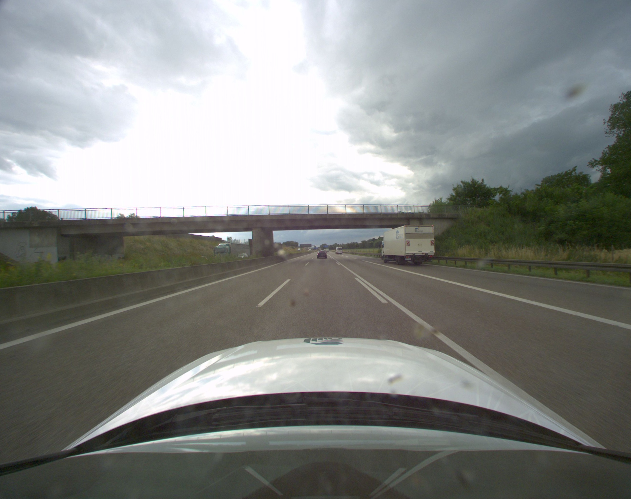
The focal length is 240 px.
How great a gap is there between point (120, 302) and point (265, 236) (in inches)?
1029

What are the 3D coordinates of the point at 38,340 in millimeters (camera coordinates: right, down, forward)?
(-5090, 1651, 4265)

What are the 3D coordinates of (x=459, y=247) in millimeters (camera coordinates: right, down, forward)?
(14799, -90, 25067)

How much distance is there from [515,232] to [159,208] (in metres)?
40.7

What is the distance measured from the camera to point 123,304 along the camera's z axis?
713 centimetres

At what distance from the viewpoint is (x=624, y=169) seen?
117 ft

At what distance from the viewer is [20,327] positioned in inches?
185

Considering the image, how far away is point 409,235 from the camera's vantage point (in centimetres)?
1915

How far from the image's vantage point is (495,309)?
5.71 meters

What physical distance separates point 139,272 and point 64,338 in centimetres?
423

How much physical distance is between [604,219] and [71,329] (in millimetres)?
37434

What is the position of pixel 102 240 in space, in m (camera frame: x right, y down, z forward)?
(-29.06, -0.96, 31.49)

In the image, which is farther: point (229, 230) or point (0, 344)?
point (229, 230)

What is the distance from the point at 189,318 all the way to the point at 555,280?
13.8 m

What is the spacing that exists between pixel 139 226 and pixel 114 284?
26.2 meters

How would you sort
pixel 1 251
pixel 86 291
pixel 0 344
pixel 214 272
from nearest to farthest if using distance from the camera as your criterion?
pixel 0 344
pixel 86 291
pixel 214 272
pixel 1 251

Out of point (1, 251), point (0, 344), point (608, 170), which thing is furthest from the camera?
point (608, 170)

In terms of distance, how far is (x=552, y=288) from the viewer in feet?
27.0

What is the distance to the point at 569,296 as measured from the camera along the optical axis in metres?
6.90

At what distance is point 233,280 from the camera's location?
42.3 ft

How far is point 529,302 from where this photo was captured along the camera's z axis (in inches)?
245

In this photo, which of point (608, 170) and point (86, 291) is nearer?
point (86, 291)

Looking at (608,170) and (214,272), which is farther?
(608,170)
